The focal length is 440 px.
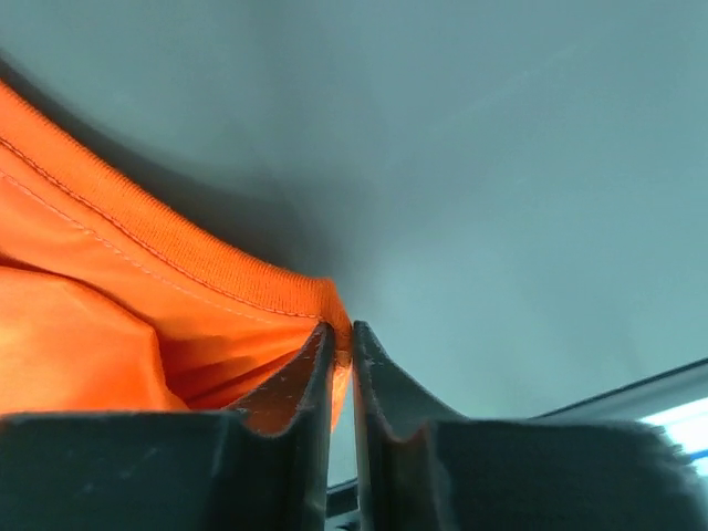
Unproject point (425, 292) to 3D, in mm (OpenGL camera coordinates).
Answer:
(29, -10, -179)

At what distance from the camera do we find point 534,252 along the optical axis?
168mm

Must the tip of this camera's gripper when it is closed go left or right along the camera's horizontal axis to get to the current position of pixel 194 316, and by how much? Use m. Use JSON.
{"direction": "left", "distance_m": 0.055}

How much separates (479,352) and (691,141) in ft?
0.381

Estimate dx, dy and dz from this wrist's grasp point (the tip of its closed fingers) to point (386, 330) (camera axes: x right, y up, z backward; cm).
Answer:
(1.8, -0.7, -4.4)

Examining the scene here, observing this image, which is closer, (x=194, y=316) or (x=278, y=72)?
(x=278, y=72)

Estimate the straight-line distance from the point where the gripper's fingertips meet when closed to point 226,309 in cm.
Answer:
4.1

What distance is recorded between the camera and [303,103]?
0.128 meters

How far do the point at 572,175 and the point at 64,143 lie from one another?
0.161m

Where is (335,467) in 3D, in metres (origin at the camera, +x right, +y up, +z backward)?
(-0.011, -0.125, -0.273)

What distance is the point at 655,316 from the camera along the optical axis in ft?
0.639

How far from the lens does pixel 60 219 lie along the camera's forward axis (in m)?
0.138

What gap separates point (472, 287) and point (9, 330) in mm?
183

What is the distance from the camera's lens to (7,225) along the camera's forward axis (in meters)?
0.140

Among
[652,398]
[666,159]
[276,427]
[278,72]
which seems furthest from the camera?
[652,398]

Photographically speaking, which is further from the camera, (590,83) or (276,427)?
(590,83)

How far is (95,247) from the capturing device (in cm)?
14.4

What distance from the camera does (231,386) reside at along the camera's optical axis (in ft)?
0.576

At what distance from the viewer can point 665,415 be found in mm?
235

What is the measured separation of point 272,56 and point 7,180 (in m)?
0.090

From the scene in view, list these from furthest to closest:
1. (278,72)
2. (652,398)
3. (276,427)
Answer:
(652,398) > (278,72) > (276,427)

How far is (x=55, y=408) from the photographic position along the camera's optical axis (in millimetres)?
188

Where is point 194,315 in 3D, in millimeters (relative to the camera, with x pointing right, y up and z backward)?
(-58, -17, -158)

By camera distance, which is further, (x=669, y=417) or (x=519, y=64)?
(x=669, y=417)

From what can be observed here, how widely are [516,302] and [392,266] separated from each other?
5.9cm

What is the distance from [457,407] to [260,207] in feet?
0.327

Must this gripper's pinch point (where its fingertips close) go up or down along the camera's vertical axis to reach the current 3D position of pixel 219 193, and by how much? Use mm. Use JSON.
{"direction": "up", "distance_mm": 46}
